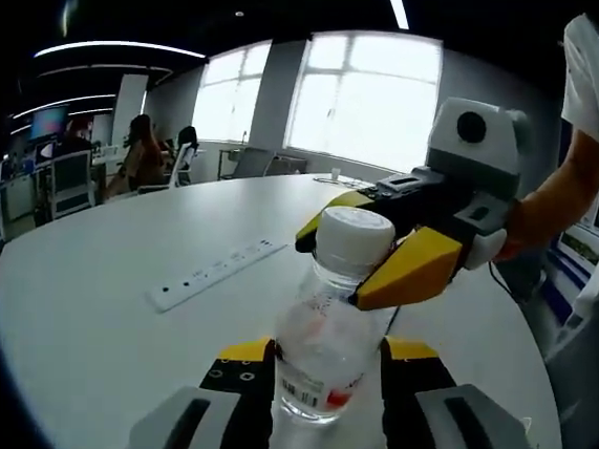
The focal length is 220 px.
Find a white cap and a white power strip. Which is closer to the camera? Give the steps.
White cap: pixel (354, 234), depth ≈ 8.3 cm
White power strip: pixel (212, 274), depth ≈ 31.0 cm
Depths: 8.3 < 31.0
Closer to the camera: white cap
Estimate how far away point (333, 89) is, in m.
2.256
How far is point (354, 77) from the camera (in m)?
2.109
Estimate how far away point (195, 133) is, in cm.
203.6
